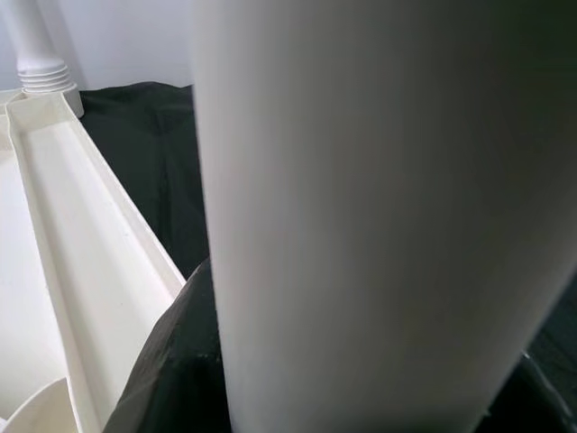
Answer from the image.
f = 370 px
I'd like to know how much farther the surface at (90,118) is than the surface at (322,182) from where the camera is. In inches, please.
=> about 15.2 inches
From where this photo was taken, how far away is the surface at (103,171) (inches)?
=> about 12.1 inches
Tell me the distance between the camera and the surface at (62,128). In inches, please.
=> about 15.9 inches
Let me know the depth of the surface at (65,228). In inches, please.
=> about 10.0 inches
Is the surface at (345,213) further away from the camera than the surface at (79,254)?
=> nope
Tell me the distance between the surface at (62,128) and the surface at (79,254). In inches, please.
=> about 9.6 inches
